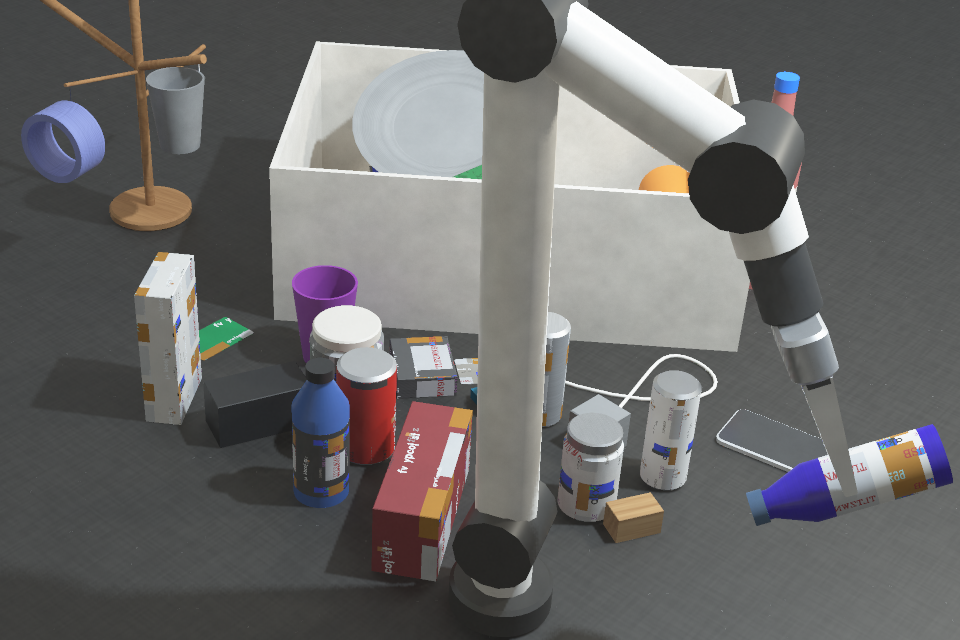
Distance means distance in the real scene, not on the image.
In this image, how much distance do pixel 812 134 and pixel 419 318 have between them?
90.6 centimetres

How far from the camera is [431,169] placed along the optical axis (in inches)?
75.25

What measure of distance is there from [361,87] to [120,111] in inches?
19.01

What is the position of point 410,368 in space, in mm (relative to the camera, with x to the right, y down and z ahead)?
(-84, 59, 1740)

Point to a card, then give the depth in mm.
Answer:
(220, 336), 1825 mm

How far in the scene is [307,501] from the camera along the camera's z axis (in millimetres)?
1560

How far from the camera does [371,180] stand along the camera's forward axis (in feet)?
5.732

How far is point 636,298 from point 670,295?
4.3cm

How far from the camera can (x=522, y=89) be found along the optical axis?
1122mm

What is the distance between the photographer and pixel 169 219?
2.040 metres

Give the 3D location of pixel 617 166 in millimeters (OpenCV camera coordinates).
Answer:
(206, -230, 2157)

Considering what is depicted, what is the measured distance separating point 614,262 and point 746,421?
256 mm

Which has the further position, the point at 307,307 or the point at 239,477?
the point at 307,307

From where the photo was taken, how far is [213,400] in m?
1.619

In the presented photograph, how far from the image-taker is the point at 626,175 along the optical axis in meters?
2.165

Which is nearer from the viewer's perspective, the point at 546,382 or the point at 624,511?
the point at 624,511

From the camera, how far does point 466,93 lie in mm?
1993

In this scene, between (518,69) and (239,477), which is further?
(239,477)

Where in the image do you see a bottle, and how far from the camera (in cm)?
(320,438), 150.9 cm
